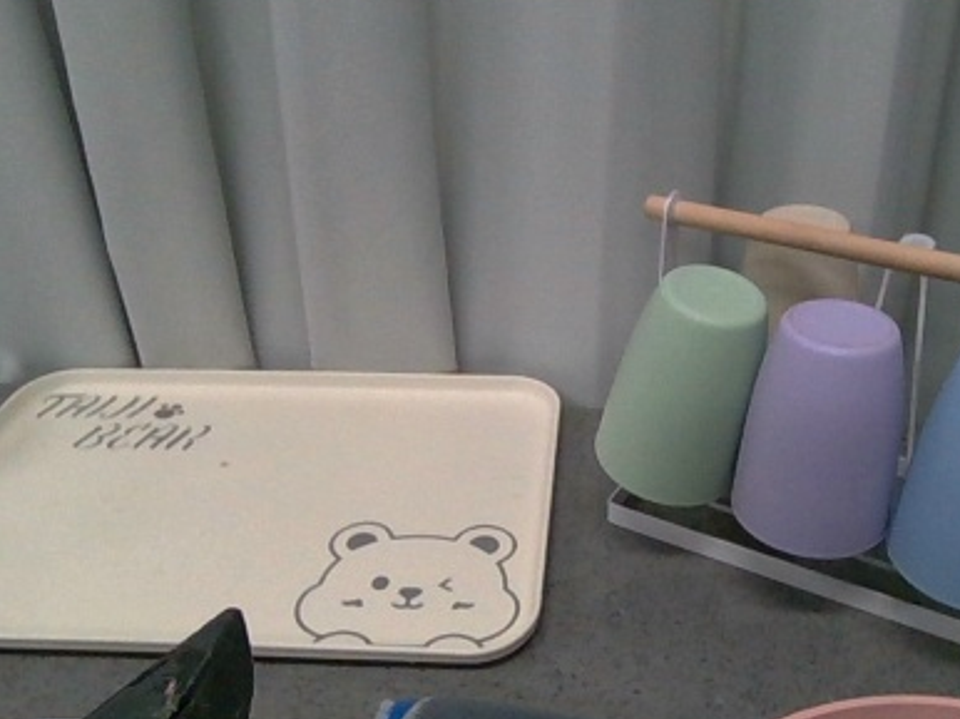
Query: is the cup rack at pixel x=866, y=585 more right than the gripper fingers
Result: Yep
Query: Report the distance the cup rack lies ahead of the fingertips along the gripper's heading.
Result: 32.1 centimeters more.
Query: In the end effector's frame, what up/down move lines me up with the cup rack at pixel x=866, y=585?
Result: The gripper should go 26.2 centimeters down.
